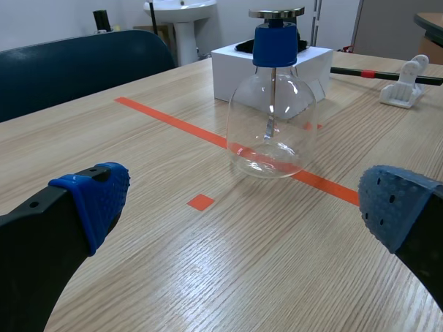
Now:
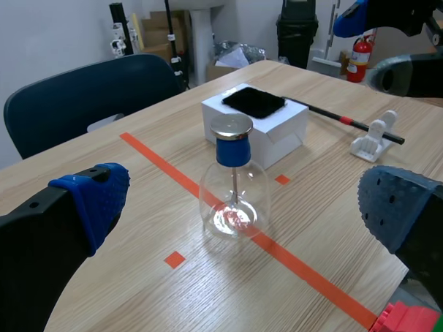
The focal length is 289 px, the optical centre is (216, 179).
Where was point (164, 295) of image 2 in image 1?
[193, 240]
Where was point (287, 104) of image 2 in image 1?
[309, 48]
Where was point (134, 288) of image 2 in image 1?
[150, 235]
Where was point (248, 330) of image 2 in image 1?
[319, 270]
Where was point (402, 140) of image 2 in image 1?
[440, 80]
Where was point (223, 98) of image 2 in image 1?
[236, 45]
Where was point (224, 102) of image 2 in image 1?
[237, 49]
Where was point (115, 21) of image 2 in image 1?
[99, 28]
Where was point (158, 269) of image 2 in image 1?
[180, 213]
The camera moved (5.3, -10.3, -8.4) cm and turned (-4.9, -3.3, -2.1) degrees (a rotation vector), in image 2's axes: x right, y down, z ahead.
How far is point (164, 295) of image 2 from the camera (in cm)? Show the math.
Match in image 1: (193, 240)
Lens distortion: small
With the camera's turn undone = (193, 240) rotated by (4.9, 3.3, 2.1) degrees = (208, 214)
Shift in y = 214 - 295 = -81 px
Pixels from centre = 214 - 179 = 35 px
Depth = (focal length * move down - pixels from centre * move ahead) / shift = (289 * (-10.3) - 35 * (-8.4)) / (-81) = (-2976.7 - (-294)) / (-81) = -2682.7 / (-81) = 33.1 cm
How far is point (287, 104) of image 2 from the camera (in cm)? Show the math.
Match in image 1: (309, 48)
Lens distortion: small
With the camera's turn undone = (309, 48) rotated by (4.9, 3.3, 2.1) degrees = (338, 18)
Shift in y = 18 - 104 = -86 px
Pixels from centre = 18 - 179 = -161 px
Depth = (focal length * move down - pixels from centre * move ahead) / shift = (289 * (-10.3) - (-161) * (-8.4)) / (-86) = (-2976.7 - 1352.4) / (-86) = -4329.1 / (-86) = 50.3 cm
